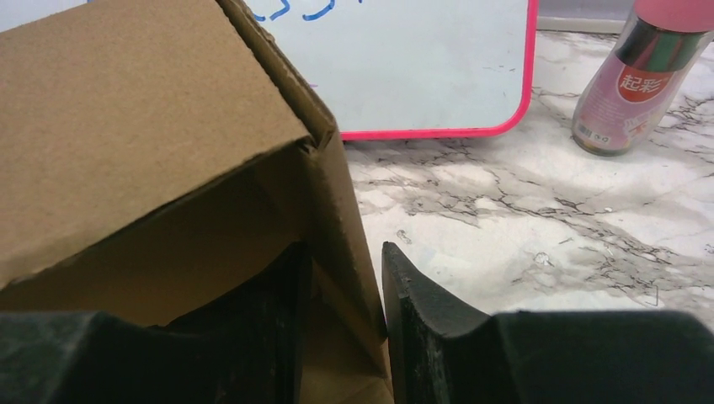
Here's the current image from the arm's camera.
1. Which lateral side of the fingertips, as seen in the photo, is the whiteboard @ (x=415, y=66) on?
Right.
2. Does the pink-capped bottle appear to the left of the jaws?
No.
